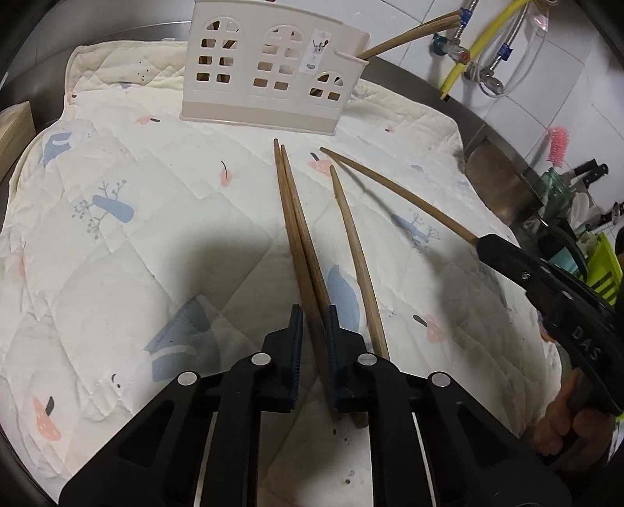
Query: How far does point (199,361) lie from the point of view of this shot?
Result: 10.0 centimeters.
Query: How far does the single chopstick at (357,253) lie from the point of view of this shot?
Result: 16.9 centimeters.
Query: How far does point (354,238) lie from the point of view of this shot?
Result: 17.7 centimeters.
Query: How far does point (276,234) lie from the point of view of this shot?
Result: 16.0 centimeters.
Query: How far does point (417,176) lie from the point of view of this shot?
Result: 28.9 centimeters.
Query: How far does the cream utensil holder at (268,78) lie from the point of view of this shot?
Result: 19.3 centimeters.
